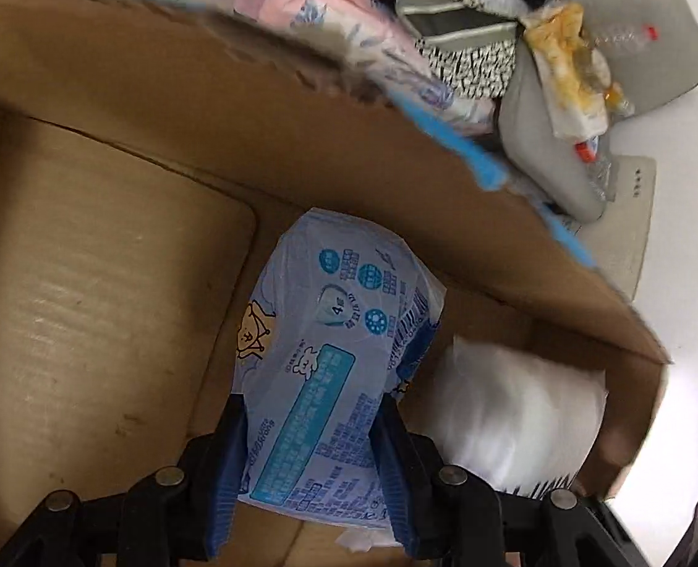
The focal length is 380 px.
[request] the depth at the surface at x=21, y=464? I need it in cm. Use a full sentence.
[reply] The camera depth at the surface at x=21, y=464 is 13.1 cm.
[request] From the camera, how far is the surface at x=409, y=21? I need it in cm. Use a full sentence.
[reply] Looking through the camera, the surface at x=409, y=21 is about 53.8 cm away.
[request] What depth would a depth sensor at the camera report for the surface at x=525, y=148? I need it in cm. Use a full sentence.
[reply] The z-distance from the camera to the surface at x=525, y=148 is 65.5 cm.
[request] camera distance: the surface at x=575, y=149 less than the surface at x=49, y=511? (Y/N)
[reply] N
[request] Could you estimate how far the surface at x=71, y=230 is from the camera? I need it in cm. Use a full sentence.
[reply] The camera depth at the surface at x=71, y=230 is 13.3 cm.
